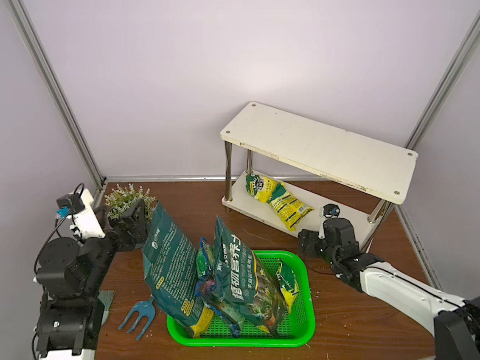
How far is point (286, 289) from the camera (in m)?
0.81
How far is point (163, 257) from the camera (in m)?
0.73
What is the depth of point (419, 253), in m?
1.07
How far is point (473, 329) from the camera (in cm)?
48.3
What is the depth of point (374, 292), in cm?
59.8
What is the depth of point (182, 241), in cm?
79.7
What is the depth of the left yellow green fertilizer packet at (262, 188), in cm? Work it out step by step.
Real size: about 13.0 cm
Endpoints: (244, 183), (281, 194)
Size in the image = sqrt((281 - 244)^2 + (194 - 183)^2) = 39 px
Focal length: about 310 px
Distance = focal length * real size / size in the image = 310 * 13.0 / 39 = 103.3 cm
